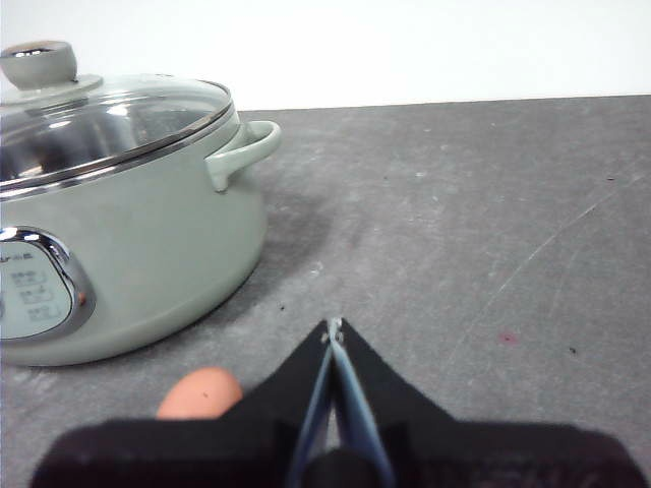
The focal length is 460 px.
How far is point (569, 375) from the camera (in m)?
0.265
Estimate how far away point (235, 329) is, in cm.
33.4
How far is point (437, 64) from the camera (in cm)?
73.3
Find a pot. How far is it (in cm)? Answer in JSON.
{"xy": [123, 233], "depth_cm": 26.7}
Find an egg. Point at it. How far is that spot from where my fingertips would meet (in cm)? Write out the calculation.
Where the fingertips would meet: pixel (333, 330), depth ~ 13.4 cm
Egg: pixel (199, 394), depth ~ 23.8 cm
Ahead = object depth - fingertip depth = 23.8 - 13.4 = 10.4 cm
Right of the fingertips ~ -6.9 cm
Down from the fingertips ~ 5.3 cm
Total distance = sqrt(ahead**2 + right**2 + down**2) = sqrt(10.4**2 + (-6.9)**2 + 5.3**2) = 13.6 cm
